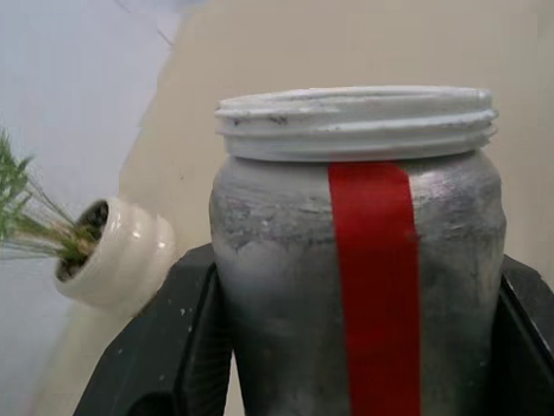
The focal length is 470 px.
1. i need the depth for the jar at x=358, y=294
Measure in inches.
The camera is 2.4 inches from the jar at x=358, y=294.
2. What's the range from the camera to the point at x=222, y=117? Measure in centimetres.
Maybe 7.2 centimetres.
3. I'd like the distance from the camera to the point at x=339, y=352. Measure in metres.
Somewhere near 0.063 metres.
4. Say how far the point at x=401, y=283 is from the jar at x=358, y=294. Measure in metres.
0.006 metres
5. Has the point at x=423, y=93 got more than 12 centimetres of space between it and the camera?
No
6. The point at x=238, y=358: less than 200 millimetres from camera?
Yes
